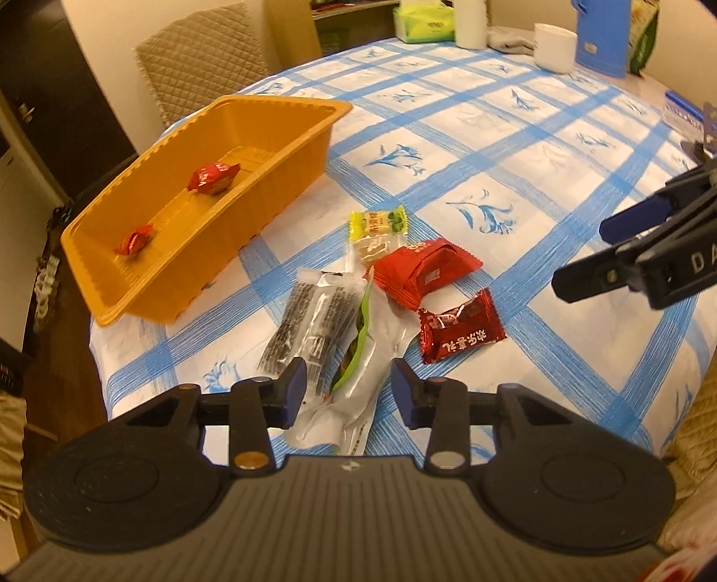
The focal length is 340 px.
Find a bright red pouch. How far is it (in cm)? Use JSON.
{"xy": [423, 271], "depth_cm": 20.5}
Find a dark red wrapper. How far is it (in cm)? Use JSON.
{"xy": [461, 326], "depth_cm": 18.8}
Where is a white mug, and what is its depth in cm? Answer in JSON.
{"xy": [554, 46], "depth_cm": 38.6}
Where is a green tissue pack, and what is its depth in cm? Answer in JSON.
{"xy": [423, 22], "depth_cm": 53.9}
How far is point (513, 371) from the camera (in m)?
0.18
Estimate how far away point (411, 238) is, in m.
0.25
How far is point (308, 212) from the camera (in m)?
0.29
